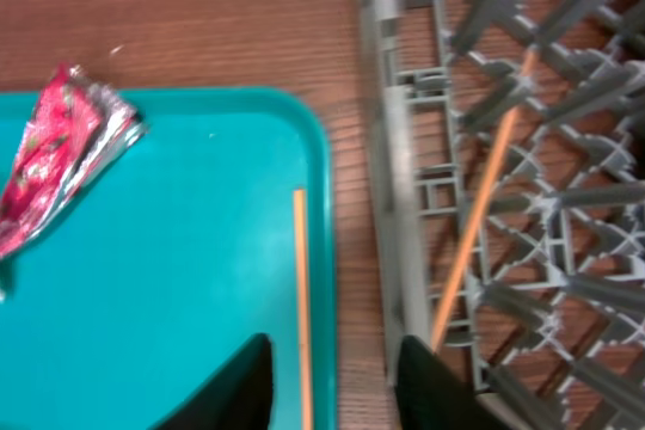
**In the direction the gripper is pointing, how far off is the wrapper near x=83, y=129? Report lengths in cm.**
17.2

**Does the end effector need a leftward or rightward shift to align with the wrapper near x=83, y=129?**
left

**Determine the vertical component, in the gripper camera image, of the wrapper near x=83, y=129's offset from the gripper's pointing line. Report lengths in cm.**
1.8 up

